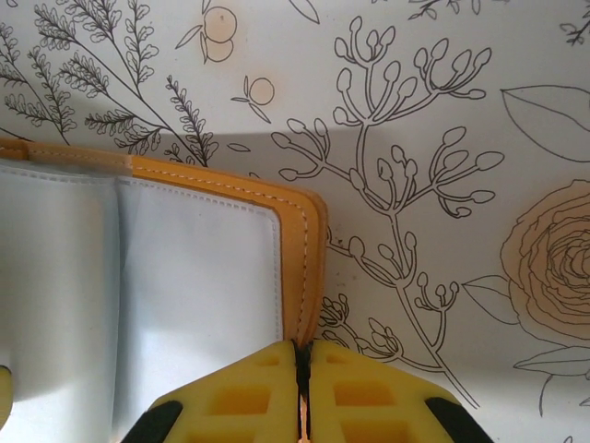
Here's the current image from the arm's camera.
How far does the spot at (527, 348) sit from the spot at (305, 236)? Report lengths in metres.
Looks like 0.062 metres.
How far would I have to move to get from the spot at (477, 82) to the spot at (387, 273) in a straight line? Report lengths in metres.
Roughly 0.050 metres.
Tell me how far into the scene the spot at (527, 348) sits, measured from the camera. Report lengths in metres.
Around 0.089 metres.
Please report the distance between the lens and the spot at (477, 82). Report lengths in metres.
Around 0.080 metres.
